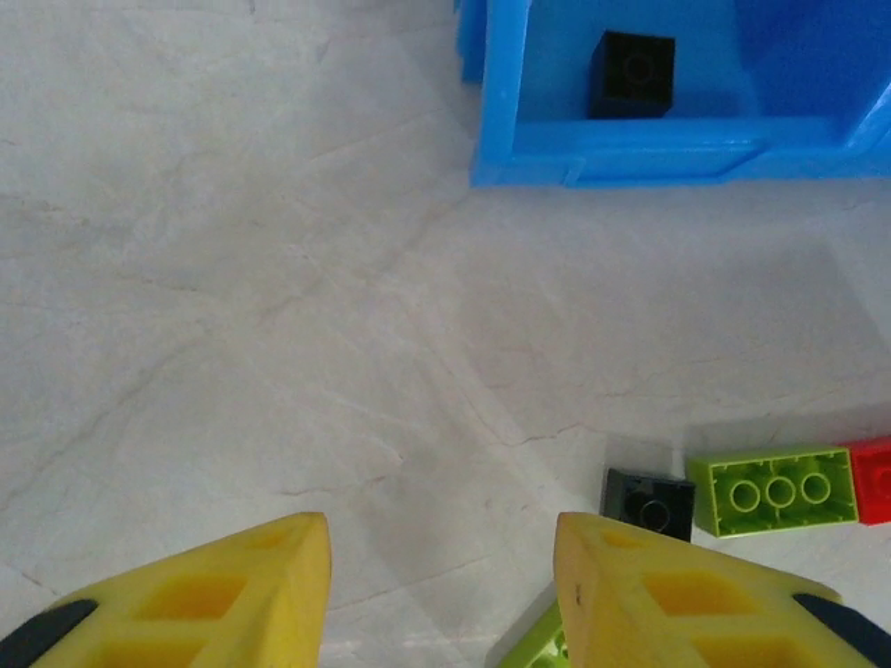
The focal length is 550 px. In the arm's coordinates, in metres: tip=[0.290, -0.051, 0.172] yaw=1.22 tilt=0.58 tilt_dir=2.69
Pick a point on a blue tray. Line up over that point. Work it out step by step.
Blue tray: pixel (784, 80)
Going straight down, the gripper lands at: (416, 454)
Error right in the picture ≈ 0.161 m
Error up in the picture ≈ 0.163 m
Picture right, in the arm's axes = (cos(yaw), sin(yaw)) = (cos(1.22), sin(1.22)) = (0.344, 0.939)
Picture up, in the arm's axes = (-sin(yaw), cos(yaw)) = (-0.939, 0.344)
Move = error right × picture right + error up × picture up = 0.161 × (0.344, 0.939) + 0.163 × (-0.939, 0.344) = (-0.098, 0.207) m
New position = tip + move = (0.290, -0.051) + (-0.098, 0.207) = (0.192, 0.156) m
Distance to move = √((-0.098)² + 0.207²) = 0.229 m
Lined up before moving (within 0.02 m)? 0.229 ≥ 0.02, so no
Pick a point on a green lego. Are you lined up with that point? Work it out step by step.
Green lego: pixel (790, 487)
Going straight down, the gripper lands at: (416, 454)
Error right in the picture ≈ 0.161 m
Error up in the picture ≈ -0.015 m
Picture right, in the arm's axes = (cos(yaw), sin(yaw)) = (cos(1.22), sin(1.22)) = (0.344, 0.939)
Picture up, in the arm's axes = (-sin(yaw), cos(yaw)) = (-0.939, 0.344)
Move = error right × picture right + error up × picture up = 0.161 × (0.344, 0.939) + (-0.015) × (-0.939, 0.344) = (0.069, 0.146) m
New position = tip + move = (0.290, -0.051) + (0.069, 0.146) = (0.359, 0.095) m
Distance to move = √(0.069² + 0.146²) = 0.161 m
Lined up (within 0.02 m)? 0.161 ≥ 0.02, so no
